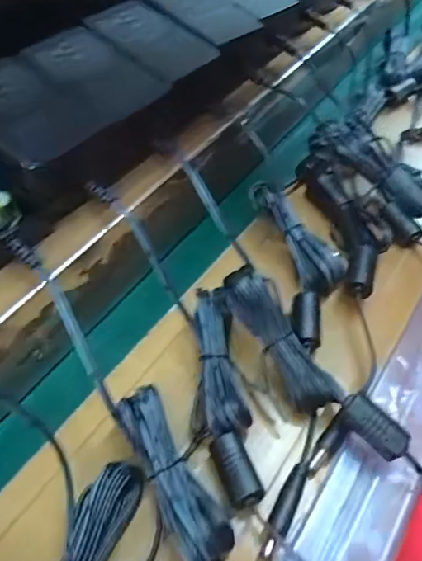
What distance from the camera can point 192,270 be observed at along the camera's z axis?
0.927 feet

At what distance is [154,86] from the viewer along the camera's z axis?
0.769 feet

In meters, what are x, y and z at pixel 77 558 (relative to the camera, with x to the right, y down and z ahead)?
(-0.046, 0.097, 0.166)

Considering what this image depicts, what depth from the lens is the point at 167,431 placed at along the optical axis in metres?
0.20

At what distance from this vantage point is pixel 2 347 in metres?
0.19

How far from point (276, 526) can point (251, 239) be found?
0.16 m

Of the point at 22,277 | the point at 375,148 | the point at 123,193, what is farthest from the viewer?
the point at 375,148

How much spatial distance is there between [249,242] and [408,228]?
9.2 cm

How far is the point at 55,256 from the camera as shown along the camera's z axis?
0.20 metres

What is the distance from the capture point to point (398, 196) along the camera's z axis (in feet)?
0.92

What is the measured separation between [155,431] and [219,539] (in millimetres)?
46

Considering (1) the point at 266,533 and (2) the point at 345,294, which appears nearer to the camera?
(1) the point at 266,533

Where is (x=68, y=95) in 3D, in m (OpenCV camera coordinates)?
(-0.066, -0.086, 0.221)

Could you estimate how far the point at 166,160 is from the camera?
0.25 metres

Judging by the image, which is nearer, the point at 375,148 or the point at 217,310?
the point at 217,310

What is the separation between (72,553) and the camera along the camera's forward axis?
0.17m

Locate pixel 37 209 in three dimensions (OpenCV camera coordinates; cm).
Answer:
(-7.9, -3.2, 21.6)

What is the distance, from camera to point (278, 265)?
0.28 m

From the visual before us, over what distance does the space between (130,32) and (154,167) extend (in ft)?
0.26

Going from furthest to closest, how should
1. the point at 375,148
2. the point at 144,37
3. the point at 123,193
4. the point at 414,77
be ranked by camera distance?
the point at 414,77
the point at 375,148
the point at 144,37
the point at 123,193

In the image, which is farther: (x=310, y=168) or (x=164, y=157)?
(x=310, y=168)

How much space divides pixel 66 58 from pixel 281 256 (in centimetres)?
15.4

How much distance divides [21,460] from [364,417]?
0.471ft
